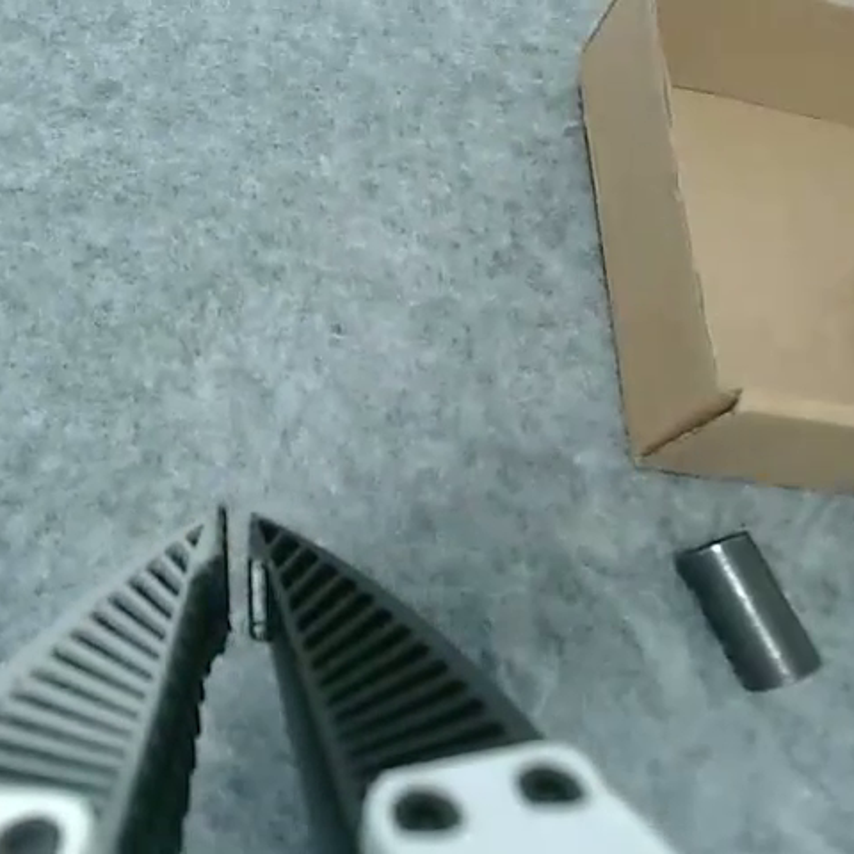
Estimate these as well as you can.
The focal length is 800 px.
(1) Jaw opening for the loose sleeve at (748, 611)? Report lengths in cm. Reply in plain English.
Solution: To fit around the loose sleeve at (748, 611), the fingers should spread 1.7 cm.
